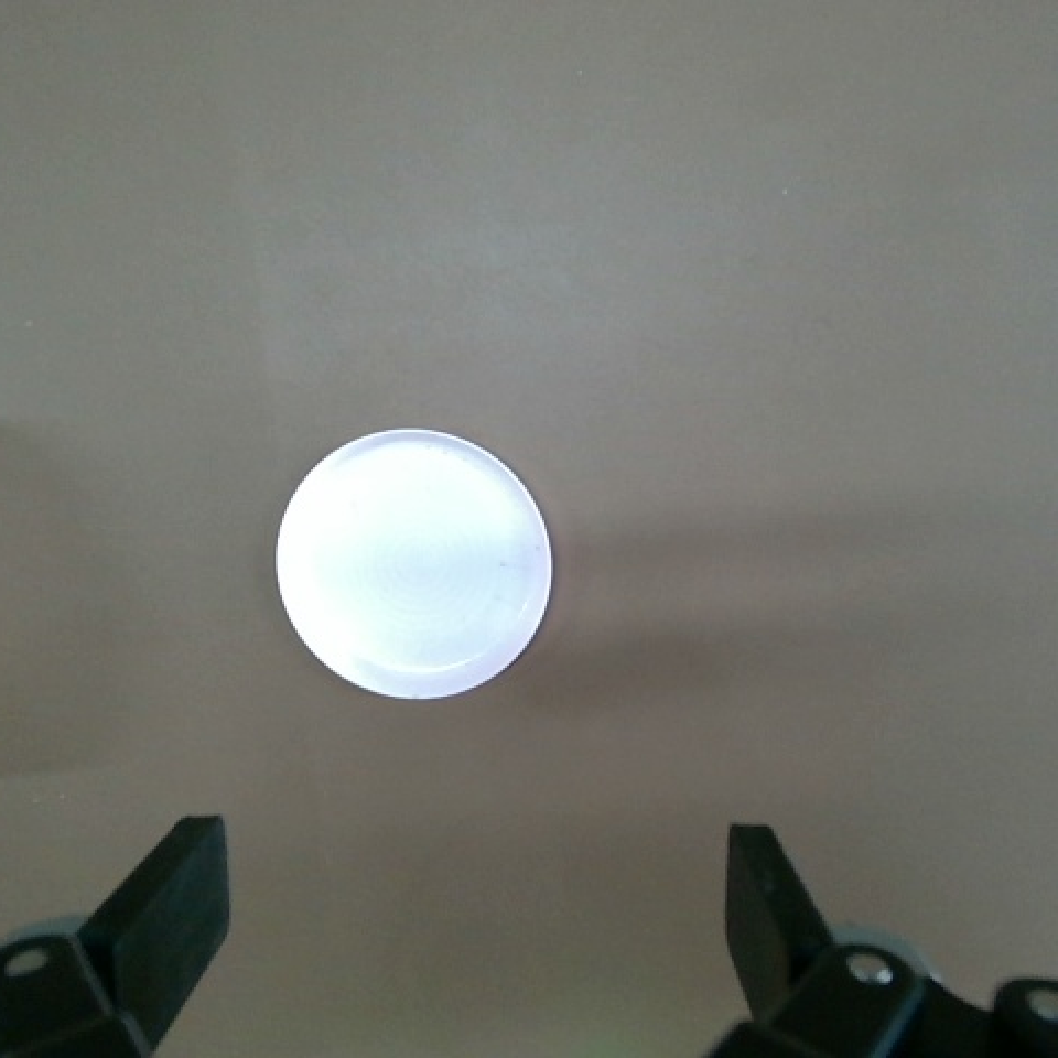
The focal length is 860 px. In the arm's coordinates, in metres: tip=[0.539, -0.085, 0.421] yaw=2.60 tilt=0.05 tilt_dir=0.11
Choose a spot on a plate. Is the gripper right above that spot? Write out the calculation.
Plate: pixel (411, 541)
Spot straight below the gripper: (540, 534)
Gap right in the picture ≈ -0.089 m
Gap up in the picture ≈ -0.006 m
Picture right, in the arm's axes = (cos(yaw), sin(yaw)) = (cos(2.60), sin(2.60)) = (-0.857, 0.516)
Picture up, in the arm's axes = (-sin(yaw), cos(yaw)) = (-0.516, -0.857)
Move = gap right × picture right + gap up × picture up = -0.089 × (-0.857, 0.516) + (-0.006) × (-0.516, -0.857) = (0.079, -0.041) m
New position = tip + move = (0.539, -0.085) + (0.079, -0.041) = (0.618, -0.126) m
Distance to move = √(0.079² + (-0.041)²) = 0.089 m
Lined up (within 0.02 m)? 0.089 ≥ 0.02, so no
